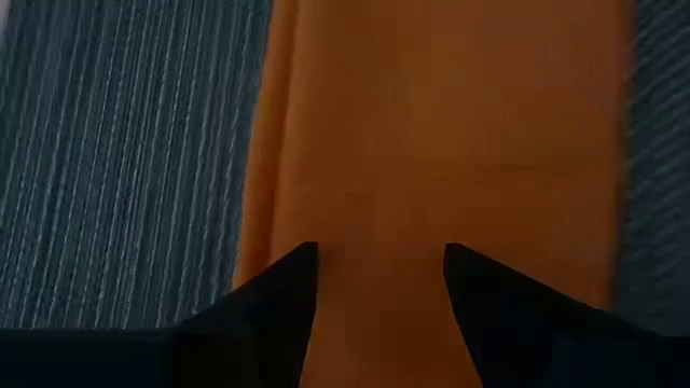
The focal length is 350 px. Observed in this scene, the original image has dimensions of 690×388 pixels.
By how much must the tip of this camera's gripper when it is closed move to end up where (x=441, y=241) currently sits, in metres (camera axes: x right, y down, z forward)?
(0.021, -0.004, 0.006)

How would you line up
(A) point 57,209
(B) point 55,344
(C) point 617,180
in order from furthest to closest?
(A) point 57,209
(C) point 617,180
(B) point 55,344

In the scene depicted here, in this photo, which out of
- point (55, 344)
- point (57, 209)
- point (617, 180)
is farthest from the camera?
point (57, 209)

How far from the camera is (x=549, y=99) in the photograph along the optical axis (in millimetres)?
116

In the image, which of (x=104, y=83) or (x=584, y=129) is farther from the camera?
(x=104, y=83)

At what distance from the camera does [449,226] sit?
0.12 meters

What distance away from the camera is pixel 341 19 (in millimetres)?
130

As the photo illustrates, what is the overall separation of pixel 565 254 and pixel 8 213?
0.23 m

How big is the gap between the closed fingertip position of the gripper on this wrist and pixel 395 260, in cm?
0.9

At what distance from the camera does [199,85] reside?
14.6 centimetres

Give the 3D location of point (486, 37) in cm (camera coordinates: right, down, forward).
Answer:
(4.9, -5.7, 12.2)

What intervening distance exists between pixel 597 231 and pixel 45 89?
0.23 metres

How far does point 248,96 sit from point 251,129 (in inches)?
0.59

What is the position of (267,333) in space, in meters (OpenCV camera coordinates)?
(-0.014, 0.024, 0.061)

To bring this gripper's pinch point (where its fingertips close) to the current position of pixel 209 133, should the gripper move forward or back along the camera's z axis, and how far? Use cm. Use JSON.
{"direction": "forward", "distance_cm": 3.3}

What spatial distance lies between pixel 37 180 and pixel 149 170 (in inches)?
2.28

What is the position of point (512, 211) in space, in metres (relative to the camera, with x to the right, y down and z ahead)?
(0.054, 0.005, 0.113)

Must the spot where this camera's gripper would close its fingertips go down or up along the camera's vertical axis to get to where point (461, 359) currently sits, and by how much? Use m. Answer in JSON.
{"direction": "down", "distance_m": 0.032}

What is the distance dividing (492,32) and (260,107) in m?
0.09

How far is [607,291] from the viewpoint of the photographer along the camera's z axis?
4.20 inches

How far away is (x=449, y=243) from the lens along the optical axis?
0.368 ft

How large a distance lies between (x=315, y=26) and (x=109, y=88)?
9.9cm

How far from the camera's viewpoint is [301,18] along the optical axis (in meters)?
0.13

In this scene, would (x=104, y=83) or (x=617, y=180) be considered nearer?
(x=617, y=180)

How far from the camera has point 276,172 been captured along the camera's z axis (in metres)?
0.13

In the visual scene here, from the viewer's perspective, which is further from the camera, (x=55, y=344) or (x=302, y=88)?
(x=302, y=88)

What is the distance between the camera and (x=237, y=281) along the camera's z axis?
0.419ft
